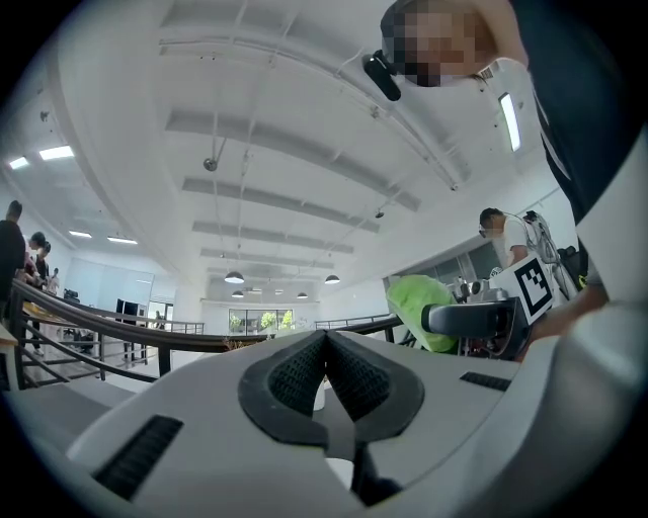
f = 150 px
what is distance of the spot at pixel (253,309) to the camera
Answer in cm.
618.5 centimetres.

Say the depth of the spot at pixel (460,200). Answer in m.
3.124 metres.

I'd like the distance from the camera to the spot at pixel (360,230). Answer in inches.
197.2 inches.

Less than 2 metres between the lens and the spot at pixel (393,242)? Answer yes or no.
No.

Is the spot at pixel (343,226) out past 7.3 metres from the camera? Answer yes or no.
No.

